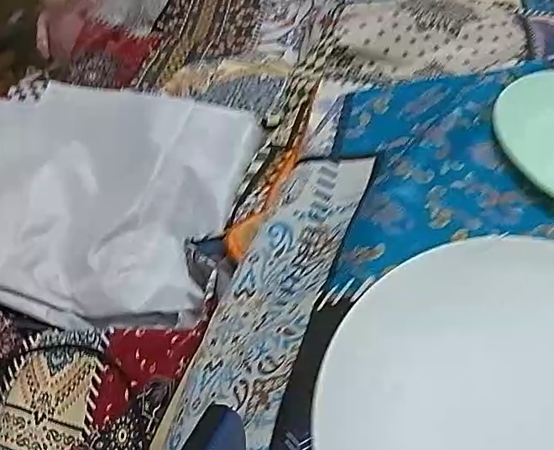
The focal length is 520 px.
1. Depth to the folded grey cloth at pixel x=77, y=206, please. A rough figure will do.
~21 inches
2. Depth to the spot at pixel x=551, y=228, please. A rough figure will do.
~10 inches
3. Depth to the spot at pixel x=297, y=390, please. A rough figure will do.
~9 inches
4. Depth to the spot at pixel x=83, y=233, please. A rough figure will do.
~20 inches
